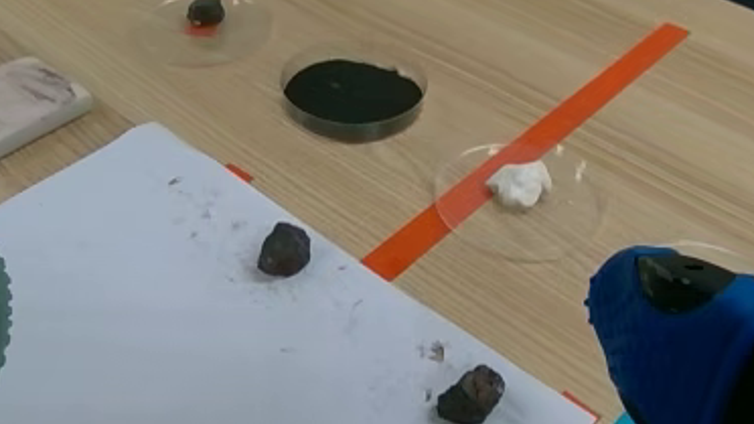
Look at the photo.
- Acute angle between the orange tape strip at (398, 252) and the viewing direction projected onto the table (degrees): 40°
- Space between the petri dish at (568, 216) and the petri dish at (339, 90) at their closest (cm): 3.6 centimetres
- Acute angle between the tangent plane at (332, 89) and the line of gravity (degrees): 88°
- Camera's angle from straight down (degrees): 46°
